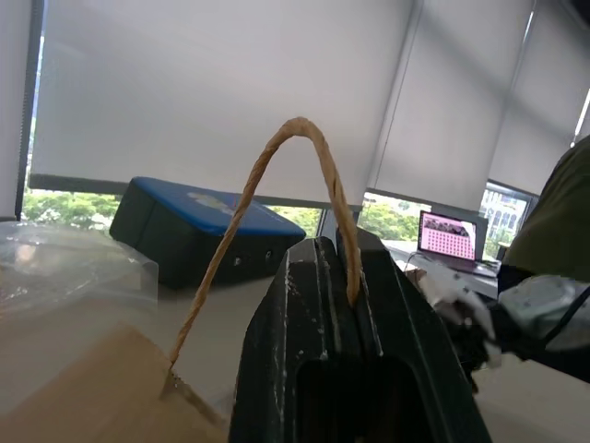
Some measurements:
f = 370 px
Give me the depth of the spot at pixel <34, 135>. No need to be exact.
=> About 0.68 meters from the camera.
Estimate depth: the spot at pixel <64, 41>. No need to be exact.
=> 0.67 meters, roughly.
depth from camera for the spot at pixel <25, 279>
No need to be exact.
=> Approximately 0.38 meters.
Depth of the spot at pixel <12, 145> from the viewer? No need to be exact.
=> Roughly 0.64 meters.
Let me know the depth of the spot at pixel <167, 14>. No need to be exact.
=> The spot at pixel <167, 14> sits about 0.78 meters away.
